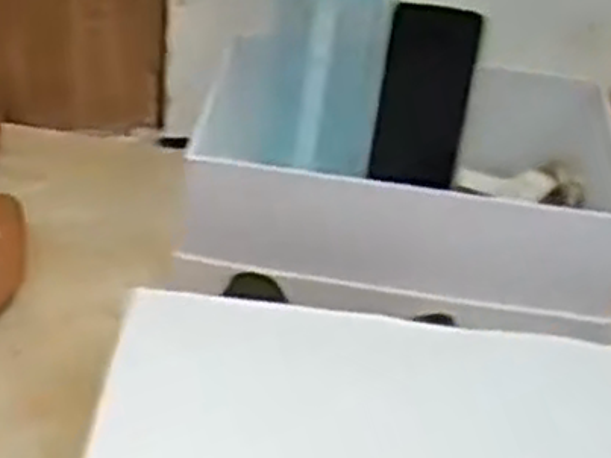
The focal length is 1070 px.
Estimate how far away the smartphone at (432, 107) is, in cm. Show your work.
Opposite edges: (440, 5), (410, 184)
Actual size across the line of sight ≈ 14.3 cm
Size in the image = √((440 - 410)² + (184 - 5)²) = 181 px
Depth = focal length · actual size / size in the image = 1070 · 14.3 / 181 = 84.5 cm
